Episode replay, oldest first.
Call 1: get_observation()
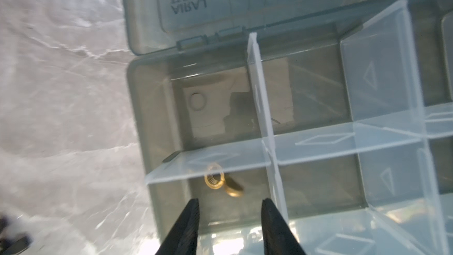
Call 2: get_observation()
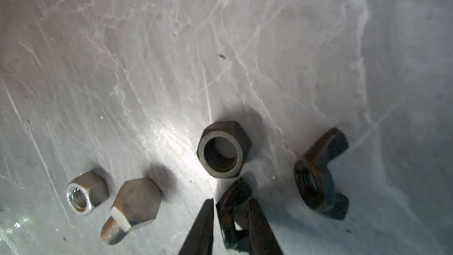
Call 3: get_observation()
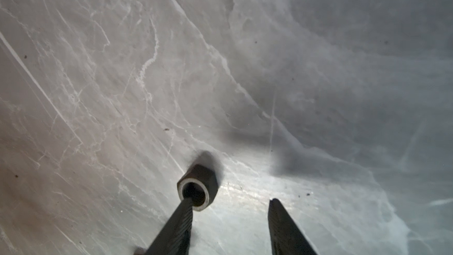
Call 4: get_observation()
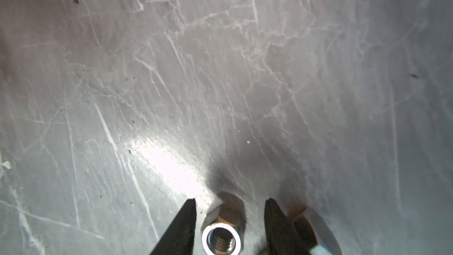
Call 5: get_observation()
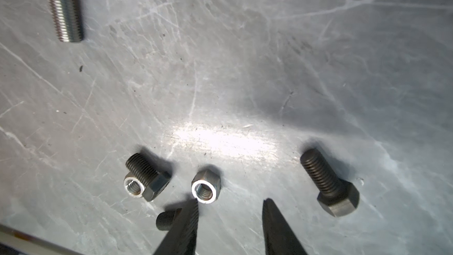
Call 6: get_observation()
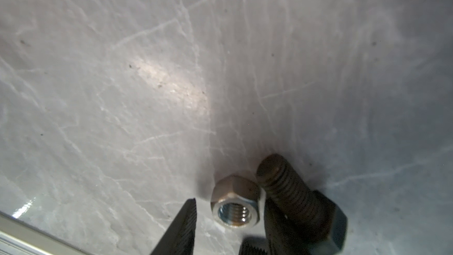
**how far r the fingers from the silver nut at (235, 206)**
0.2 inches.

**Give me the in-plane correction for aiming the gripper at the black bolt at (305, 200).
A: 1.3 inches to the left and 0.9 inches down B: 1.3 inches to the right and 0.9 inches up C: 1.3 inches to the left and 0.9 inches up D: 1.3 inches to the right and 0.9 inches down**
B

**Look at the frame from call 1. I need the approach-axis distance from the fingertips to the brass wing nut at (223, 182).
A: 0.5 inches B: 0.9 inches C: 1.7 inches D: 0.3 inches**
C

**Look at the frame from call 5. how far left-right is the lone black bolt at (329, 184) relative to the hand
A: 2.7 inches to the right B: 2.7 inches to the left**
A

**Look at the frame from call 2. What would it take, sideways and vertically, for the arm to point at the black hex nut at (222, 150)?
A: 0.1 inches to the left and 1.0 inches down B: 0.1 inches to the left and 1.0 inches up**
B

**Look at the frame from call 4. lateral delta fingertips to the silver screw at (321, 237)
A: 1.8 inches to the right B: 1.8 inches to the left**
A

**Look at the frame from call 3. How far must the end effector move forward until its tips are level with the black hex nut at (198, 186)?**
0.9 inches.

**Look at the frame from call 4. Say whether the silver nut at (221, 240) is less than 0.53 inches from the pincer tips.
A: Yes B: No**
B

